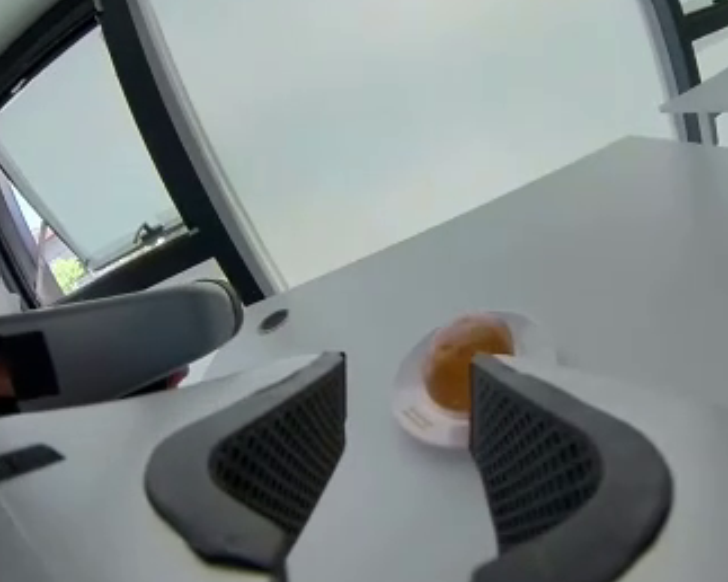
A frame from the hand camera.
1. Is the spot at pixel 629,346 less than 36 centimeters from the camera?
Yep.
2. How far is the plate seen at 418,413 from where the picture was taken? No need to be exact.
31 centimeters.
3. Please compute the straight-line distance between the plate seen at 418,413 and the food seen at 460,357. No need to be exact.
6 centimeters.
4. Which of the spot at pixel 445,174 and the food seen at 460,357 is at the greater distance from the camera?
The spot at pixel 445,174.
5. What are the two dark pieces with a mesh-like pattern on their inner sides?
They are the gripper's own two fingers.
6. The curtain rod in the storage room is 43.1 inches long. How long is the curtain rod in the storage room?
43.1 inches
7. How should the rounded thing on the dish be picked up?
Close the jaws around it slowly and gently, so it isn't squashed or knocked off.
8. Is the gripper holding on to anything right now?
No, its jaws are open and empty.
